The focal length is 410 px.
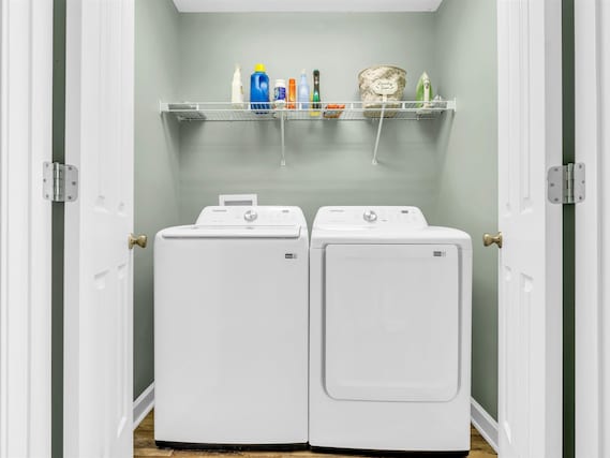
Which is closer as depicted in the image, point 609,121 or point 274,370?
point 609,121

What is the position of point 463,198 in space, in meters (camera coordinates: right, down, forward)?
(0.80, -0.15, 2.09)

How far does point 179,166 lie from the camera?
8.04 feet

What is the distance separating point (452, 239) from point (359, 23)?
1541mm

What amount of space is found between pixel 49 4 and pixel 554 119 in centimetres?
111

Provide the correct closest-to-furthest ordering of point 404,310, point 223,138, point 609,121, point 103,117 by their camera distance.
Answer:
point 609,121 < point 103,117 < point 404,310 < point 223,138

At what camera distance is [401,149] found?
2.49 meters

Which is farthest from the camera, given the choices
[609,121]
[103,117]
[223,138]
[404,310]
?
[223,138]

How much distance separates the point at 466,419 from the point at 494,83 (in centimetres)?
141

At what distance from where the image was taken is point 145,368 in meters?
2.03

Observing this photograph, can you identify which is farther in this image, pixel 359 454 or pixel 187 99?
pixel 187 99

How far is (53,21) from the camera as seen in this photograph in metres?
0.88

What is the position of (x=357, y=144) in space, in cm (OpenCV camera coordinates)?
(32, -51, 248)

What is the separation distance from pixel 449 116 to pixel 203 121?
1.42 metres

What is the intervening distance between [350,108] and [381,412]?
1560mm

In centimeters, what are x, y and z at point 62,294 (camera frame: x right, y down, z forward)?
(-55, 15, 92)

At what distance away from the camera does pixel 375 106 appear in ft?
7.47

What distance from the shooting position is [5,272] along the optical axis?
74 cm

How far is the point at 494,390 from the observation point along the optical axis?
1824mm

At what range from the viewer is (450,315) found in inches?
65.0

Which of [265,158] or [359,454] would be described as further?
[265,158]

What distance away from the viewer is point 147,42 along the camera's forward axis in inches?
77.9

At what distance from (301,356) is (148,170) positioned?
115cm
